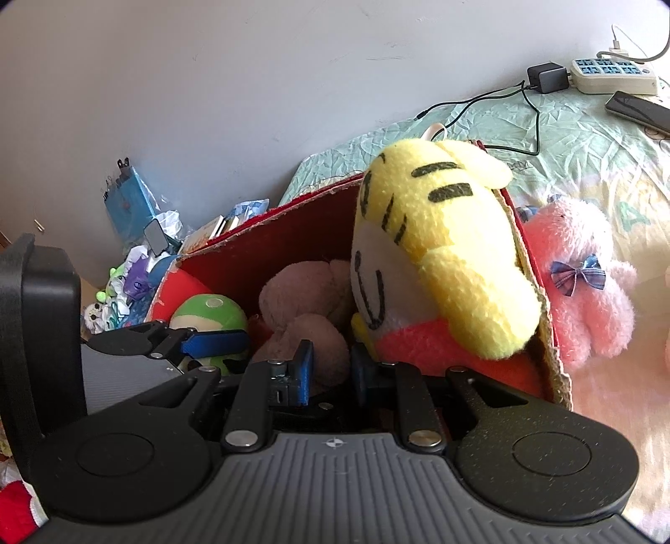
Say the depth of point (155, 381).
A. 123 millimeters
B. 241 millimeters
-> A.
What's the depth of point (303, 143) in this frame?
A. 619 millimeters
B. 316 millimeters
-> A.
Straight-line distance, point (105, 120) to point (401, 340)?
A. 366 millimeters
B. 581 millimeters
C. 1470 millimeters
D. 925 millimeters
-> D.
